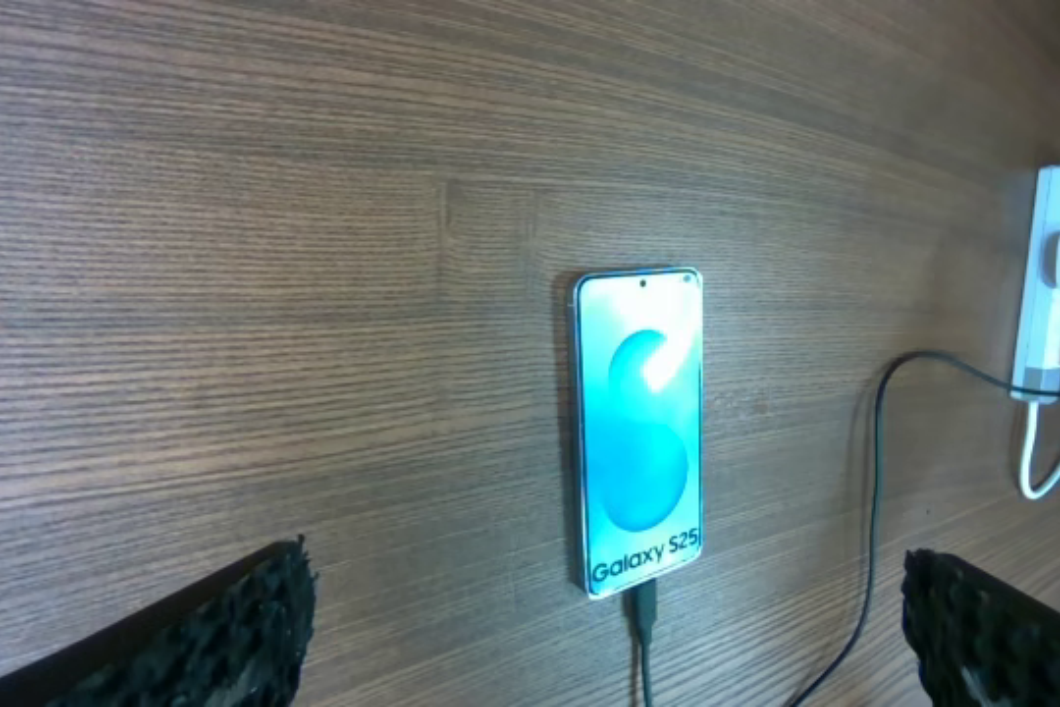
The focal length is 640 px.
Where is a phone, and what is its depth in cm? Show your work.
Pixel: (635, 307)
Edges: (635, 271), (648, 577)
Apparent size = √((648 - 635)² + (577 - 271)²) = 306 px
Physical size ≈ 14.4 cm
Depth = focal length · physical size / apparent size = 640 · 14.4 / 306 = 30.1 cm
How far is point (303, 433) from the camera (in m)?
0.209
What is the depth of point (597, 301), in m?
0.265
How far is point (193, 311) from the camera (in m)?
0.187
